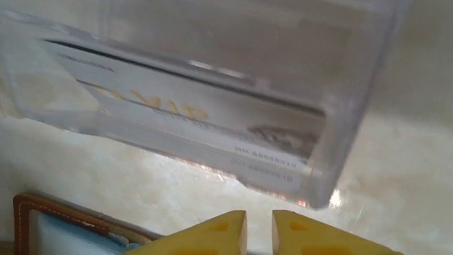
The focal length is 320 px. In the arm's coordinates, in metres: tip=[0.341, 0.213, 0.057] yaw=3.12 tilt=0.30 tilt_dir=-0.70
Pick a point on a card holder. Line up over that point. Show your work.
Card holder: pixel (36, 218)
Going straight down, the gripper lands at: (284, 159)
Error right in the picture ≈ -0.135 m
Error up in the picture ≈ -0.046 m
Picture right, in the arm's axes = (cos(yaw), sin(yaw)) = (cos(3.12), sin(3.12)) = (-1.000, 0.022)
Picture up, in the arm's axes = (-sin(yaw), cos(yaw)) = (-0.022, -1.000)
Move = error right * picture right + error up * picture up = -0.135 * (-1.000, 0.022) + (-0.046) * (-0.022, -1.000) = (0.136, 0.043) m
Target = tip + move = (0.341, 0.213) + (0.136, 0.043) = (0.477, 0.256) m
Length of the move = sqrt(0.136^2 + 0.043^2) = 0.143 m
Lined up before the move (within 0.02 m)? 0.143 >= 0.02, so no
